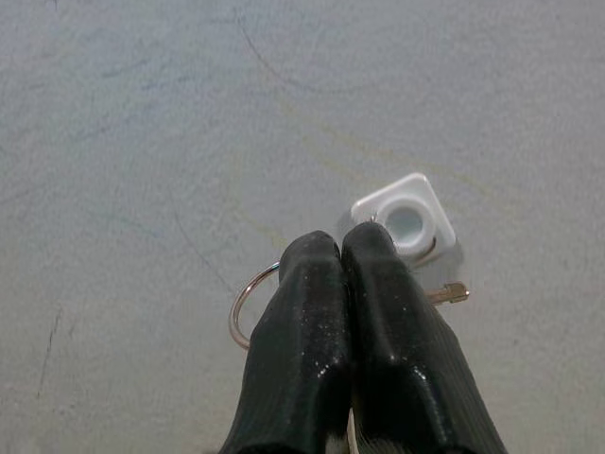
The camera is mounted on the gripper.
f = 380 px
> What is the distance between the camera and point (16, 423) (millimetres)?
Depth: 216 mm.
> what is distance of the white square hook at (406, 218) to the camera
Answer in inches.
About 7 in from the camera.
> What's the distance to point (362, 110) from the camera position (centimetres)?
Point (362, 110) sits about 19 cm away.
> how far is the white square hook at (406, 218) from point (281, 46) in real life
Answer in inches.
Looks like 4 in.
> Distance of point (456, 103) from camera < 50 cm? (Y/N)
Y
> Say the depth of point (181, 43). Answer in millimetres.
I'd say 200 mm.
